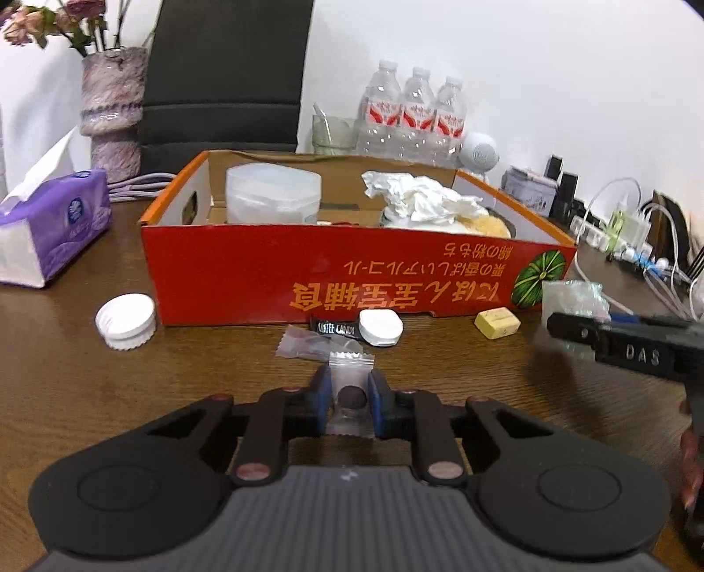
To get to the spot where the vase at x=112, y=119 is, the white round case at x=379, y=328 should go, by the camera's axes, 16 inches left, 12 inches up and 6 inches forward.
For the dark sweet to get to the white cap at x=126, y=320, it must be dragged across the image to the left.
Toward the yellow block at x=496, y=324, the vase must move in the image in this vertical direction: down.
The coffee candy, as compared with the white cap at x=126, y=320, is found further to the right in the image.
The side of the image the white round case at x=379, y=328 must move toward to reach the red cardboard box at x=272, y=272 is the left.
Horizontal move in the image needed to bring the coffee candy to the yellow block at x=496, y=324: right.
